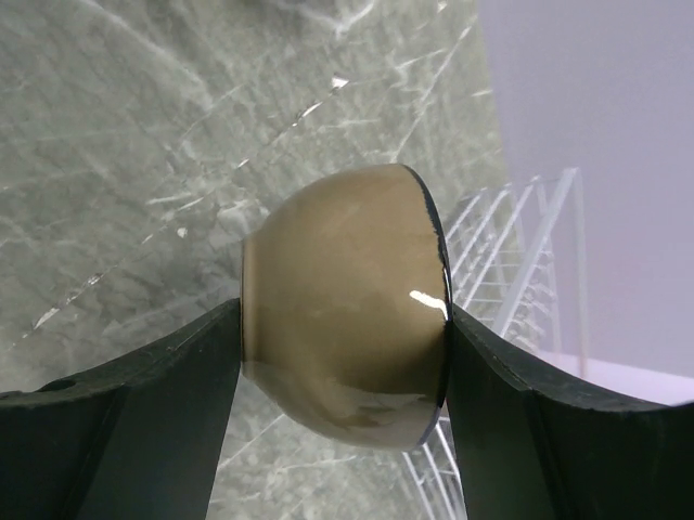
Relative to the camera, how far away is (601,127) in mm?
505

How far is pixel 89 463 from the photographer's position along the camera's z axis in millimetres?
65

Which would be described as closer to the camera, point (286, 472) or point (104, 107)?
point (104, 107)

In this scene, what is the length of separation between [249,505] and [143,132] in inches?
9.09

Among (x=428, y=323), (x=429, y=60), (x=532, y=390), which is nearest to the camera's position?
(x=532, y=390)

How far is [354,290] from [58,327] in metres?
0.14

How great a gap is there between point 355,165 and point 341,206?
0.20 m

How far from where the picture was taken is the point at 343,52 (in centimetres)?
31.0

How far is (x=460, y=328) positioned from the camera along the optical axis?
0.12 meters

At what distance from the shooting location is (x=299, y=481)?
0.31 metres

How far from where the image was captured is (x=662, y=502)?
0.146 ft

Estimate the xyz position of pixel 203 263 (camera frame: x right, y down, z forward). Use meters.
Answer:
(-0.083, 0.003, 0.231)

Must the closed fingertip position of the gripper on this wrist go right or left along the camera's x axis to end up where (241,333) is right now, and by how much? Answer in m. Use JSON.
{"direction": "left", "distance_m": 0.031}

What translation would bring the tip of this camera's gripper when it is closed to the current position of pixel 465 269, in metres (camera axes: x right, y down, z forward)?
(0.139, -0.004, 0.367)

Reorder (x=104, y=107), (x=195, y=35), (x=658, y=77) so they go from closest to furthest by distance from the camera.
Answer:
(x=104, y=107), (x=195, y=35), (x=658, y=77)

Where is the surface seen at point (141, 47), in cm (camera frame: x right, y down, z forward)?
(-10.0, -9.8, 19.7)

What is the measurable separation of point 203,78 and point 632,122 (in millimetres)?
481

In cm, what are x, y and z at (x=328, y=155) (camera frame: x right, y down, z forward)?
(-2.0, -7.3, 30.5)

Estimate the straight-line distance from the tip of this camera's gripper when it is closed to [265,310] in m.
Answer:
0.03

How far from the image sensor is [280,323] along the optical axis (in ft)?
0.42

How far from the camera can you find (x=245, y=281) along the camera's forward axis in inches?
5.35

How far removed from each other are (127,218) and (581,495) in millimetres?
203

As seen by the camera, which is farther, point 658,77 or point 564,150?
point 564,150

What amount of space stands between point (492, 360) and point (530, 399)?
0.02m

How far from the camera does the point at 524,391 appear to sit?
0.241ft

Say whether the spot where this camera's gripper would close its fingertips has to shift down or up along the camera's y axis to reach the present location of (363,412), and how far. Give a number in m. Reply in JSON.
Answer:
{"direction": "down", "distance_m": 0.028}

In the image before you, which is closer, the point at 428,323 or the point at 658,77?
the point at 428,323
